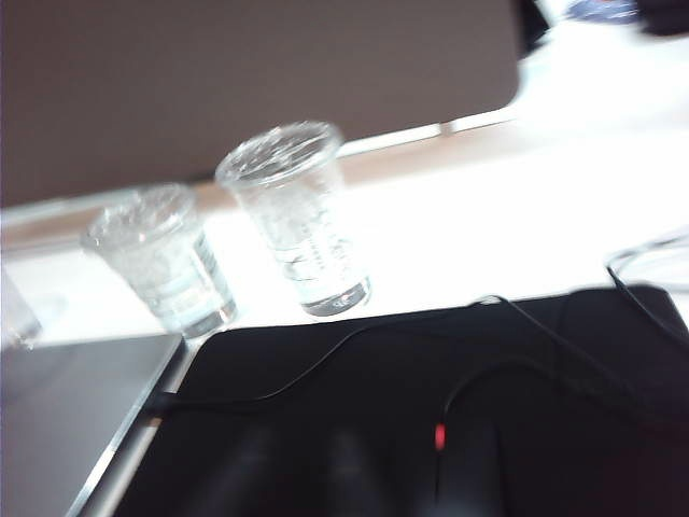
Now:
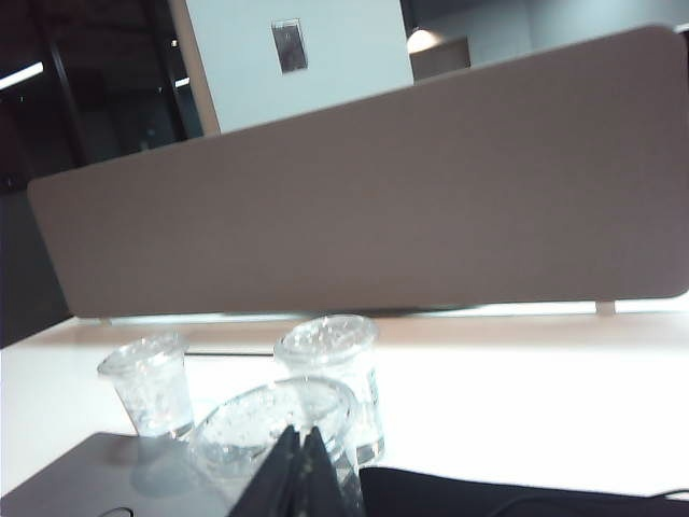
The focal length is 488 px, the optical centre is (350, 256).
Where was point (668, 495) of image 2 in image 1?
[483, 301]
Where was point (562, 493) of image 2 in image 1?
[390, 318]
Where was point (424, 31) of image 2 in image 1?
out of view
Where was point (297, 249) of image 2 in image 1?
[118, 112]
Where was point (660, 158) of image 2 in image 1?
out of view
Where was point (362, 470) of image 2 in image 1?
[210, 337]
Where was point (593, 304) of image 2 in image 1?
[437, 126]
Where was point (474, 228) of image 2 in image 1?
[307, 61]
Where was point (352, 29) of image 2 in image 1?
out of view
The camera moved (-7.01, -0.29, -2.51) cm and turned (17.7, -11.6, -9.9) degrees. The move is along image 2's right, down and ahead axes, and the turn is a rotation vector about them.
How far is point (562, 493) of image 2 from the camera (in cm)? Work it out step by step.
Match in image 1: (390, 318)
Lens distortion: small
Without the rotation = (390, 318) rotated by (-17.7, 11.6, 9.9) degrees = (475, 505)
Parallax in x = 475 - 562 = -87 px
Pixels from centre = 475 - 350 = 125 px
Depth = (focal length × move right - pixels from centre × move ahead) / parallax = (488 × (-7.01) - 125 × (-2.51)) / (-87) = (-3420.88 - (-313.75)) / (-87) = -3107.13 / (-87) = 35.7 cm
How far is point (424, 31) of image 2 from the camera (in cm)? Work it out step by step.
Match in image 1: out of view, so can't triangulate
Depth ≈ 386.3 cm
